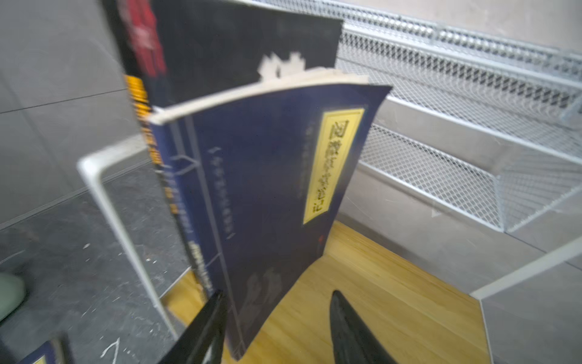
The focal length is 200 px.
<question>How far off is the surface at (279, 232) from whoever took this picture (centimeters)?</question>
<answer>Around 15 cm.</answer>
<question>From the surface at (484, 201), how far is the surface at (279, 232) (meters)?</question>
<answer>Around 0.26 m.</answer>
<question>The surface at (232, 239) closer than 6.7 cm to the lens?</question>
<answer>No.</answer>
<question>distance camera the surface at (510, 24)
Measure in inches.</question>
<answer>Around 9 in.</answer>
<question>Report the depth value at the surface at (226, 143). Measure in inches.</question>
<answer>Around 3 in.</answer>
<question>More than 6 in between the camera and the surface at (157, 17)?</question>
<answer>No.</answer>
